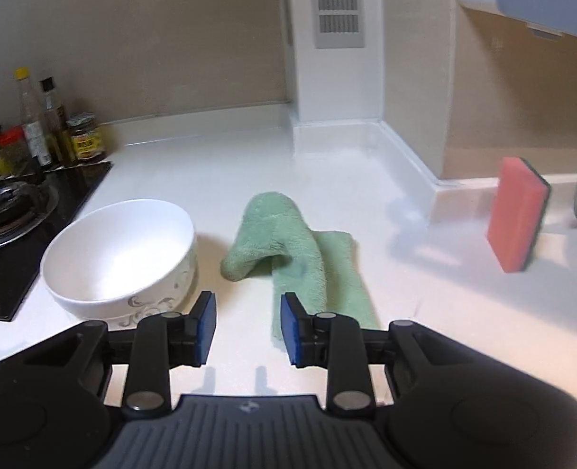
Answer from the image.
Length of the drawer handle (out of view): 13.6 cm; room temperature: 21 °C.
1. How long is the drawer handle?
13.6 cm
2. Camera distance of the spot at pixel (174, 238)?
Roughly 373 millimeters
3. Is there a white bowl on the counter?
Yes, on the left.
4. Is the separation between the spot at pixel (177, 436) and the camera under 100 millimeters?
Yes
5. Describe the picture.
Two black grippers reach over a white counter holding a white bowl, a crumpled green cloth and an upright red sponge-like block, with bottles and a jar by a black stovetop on the left.
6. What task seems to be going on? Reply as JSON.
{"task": "handling the green cloth on the counter, perhaps to pick it up or wipe with it"}
7. What's the distance to the cloth at pixel (297, 254) from the camera position?
Roughly 307 millimeters
8. how far between the spot at pixel (111, 285) and the cloth at pixel (297, 254)
Roughly 222 millimeters
